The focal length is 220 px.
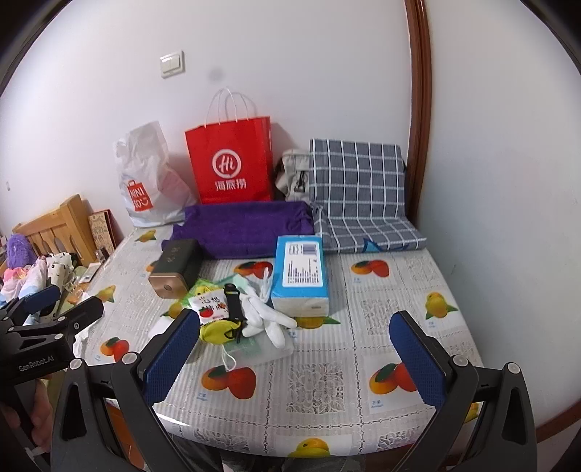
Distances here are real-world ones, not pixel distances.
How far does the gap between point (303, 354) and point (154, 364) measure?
279 mm

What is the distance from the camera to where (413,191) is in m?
0.705

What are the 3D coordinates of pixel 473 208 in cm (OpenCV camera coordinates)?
(45.2, -9.7, 42.9)

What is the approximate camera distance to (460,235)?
1.619ft

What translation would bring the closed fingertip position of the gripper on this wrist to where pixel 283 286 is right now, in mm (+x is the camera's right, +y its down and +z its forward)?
(-20, 25, 217)

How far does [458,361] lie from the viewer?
0.060 meters

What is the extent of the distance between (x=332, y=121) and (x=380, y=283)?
0.514 metres

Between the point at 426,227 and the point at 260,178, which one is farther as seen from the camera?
the point at 426,227

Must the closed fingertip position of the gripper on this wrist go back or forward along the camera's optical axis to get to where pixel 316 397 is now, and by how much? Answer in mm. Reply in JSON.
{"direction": "forward", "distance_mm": 122}

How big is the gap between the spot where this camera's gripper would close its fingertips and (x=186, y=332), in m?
0.065

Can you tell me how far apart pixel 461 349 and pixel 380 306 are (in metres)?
0.177

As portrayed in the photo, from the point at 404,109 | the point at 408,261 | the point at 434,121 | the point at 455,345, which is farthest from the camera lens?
the point at 404,109

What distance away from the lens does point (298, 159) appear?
0.590 m

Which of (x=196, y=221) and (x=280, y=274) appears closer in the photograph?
(x=280, y=274)

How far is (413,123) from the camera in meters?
0.591

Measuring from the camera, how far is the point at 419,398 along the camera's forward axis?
0.227 metres

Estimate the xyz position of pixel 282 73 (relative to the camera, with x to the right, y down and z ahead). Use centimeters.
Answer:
(-4.0, -52.2, 52.5)

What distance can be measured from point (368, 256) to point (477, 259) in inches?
11.78

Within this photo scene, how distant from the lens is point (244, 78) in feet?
1.728

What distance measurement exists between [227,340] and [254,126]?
0.504 metres

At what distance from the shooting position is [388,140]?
2.136ft

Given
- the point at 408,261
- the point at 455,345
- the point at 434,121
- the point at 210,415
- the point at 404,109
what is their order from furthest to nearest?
the point at 404,109, the point at 434,121, the point at 408,261, the point at 455,345, the point at 210,415

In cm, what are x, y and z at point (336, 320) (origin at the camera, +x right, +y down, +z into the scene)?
(6.8, 12.2, 35.5)

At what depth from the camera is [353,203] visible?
0.567 meters

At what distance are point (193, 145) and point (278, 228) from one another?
0.346 metres

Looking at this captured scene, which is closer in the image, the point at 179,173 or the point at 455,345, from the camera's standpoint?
the point at 455,345

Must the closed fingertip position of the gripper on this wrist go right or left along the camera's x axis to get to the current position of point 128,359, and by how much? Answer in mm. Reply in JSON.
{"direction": "left", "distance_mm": 64}
